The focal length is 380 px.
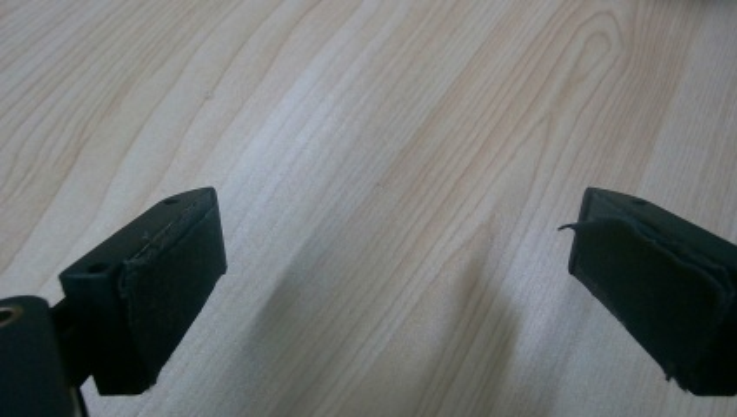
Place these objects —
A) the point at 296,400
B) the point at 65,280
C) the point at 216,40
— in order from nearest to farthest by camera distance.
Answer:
1. the point at 65,280
2. the point at 296,400
3. the point at 216,40

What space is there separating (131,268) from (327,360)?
2.60 inches

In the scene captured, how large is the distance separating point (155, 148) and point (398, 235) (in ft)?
0.302

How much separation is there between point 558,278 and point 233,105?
13.0 cm

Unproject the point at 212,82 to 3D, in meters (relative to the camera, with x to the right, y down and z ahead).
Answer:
(-0.061, -0.049, 0.146)

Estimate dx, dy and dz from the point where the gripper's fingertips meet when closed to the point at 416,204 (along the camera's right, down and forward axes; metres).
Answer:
(0.006, -0.004, 0.017)

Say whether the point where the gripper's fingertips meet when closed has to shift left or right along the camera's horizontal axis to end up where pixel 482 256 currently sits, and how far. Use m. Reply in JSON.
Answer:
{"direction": "right", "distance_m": 0.027}

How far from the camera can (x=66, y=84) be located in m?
0.145

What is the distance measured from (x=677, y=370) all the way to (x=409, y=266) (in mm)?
70

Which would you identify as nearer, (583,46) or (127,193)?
(127,193)

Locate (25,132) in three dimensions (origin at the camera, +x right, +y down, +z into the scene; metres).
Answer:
(-0.125, -0.028, 0.136)

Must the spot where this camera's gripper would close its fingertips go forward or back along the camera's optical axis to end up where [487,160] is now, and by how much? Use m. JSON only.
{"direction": "forward", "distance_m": 0.024}

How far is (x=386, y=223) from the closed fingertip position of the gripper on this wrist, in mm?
15

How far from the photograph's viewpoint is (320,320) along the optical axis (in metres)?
0.114

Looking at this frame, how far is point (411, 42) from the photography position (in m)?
0.157

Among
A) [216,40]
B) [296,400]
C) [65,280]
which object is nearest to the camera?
[65,280]

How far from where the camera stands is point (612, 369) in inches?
4.36

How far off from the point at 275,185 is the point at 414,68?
73 millimetres

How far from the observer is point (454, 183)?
0.434 feet

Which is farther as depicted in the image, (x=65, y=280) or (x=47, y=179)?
(x=47, y=179)

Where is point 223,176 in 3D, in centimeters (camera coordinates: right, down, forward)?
(-5.1, -1.1, 13.1)

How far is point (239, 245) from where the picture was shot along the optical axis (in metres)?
0.122

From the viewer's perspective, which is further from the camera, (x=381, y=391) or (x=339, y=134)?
(x=339, y=134)

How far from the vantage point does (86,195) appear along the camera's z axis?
127mm

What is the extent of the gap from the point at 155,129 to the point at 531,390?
0.499 feet

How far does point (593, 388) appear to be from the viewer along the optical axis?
0.109 meters

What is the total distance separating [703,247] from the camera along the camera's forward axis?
0.062 meters
